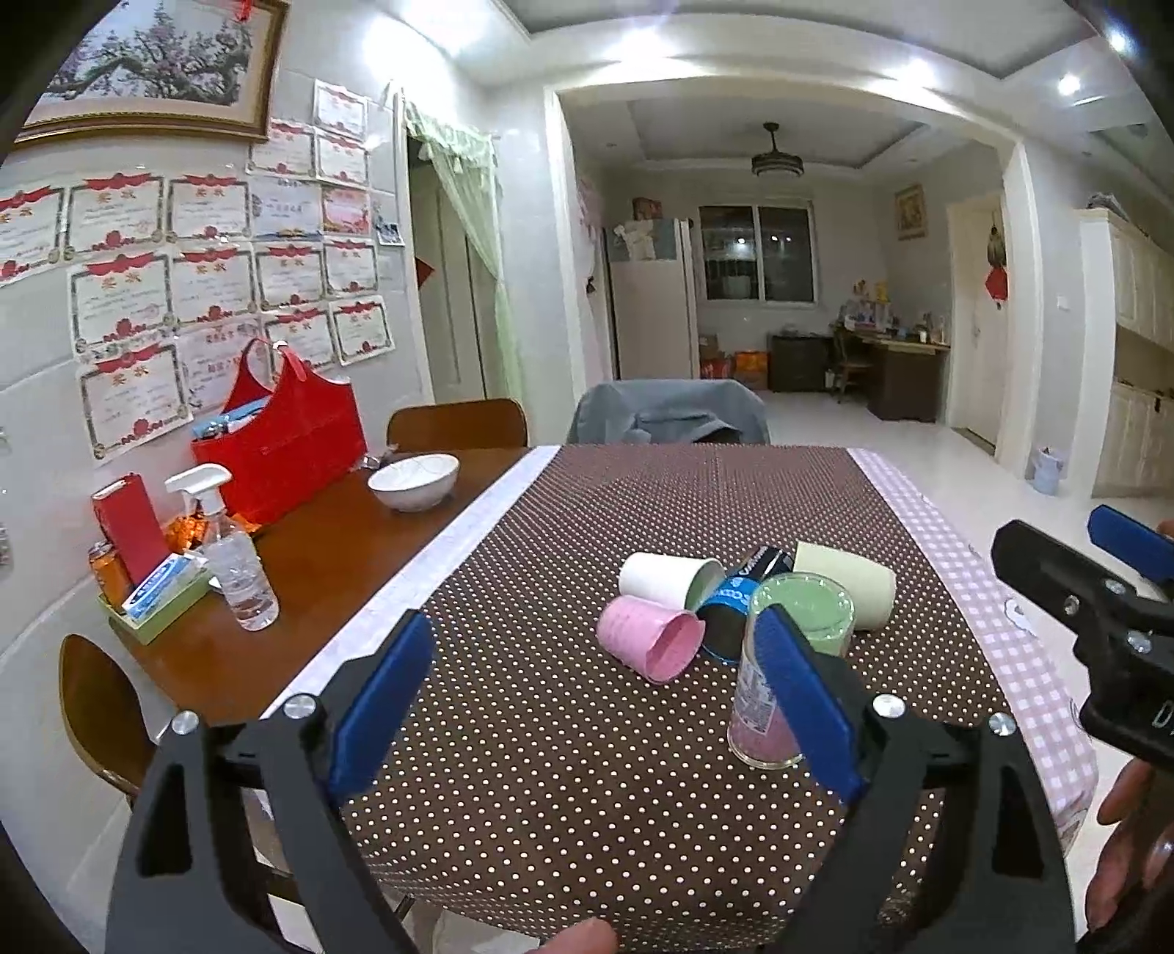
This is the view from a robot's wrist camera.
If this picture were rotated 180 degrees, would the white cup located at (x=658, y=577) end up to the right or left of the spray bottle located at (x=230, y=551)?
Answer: Left
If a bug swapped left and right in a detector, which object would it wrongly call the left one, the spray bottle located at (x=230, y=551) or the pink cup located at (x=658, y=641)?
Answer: The pink cup
